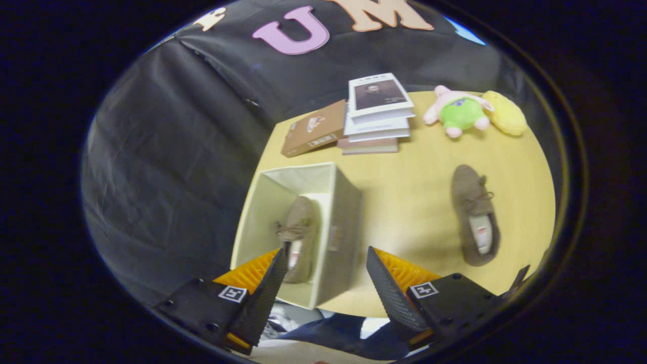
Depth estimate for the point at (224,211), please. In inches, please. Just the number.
28

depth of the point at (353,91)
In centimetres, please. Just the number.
46

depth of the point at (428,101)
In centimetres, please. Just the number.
45

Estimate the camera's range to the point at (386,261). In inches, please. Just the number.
5

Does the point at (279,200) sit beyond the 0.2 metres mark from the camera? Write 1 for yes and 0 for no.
1

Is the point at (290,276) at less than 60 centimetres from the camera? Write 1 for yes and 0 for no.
1

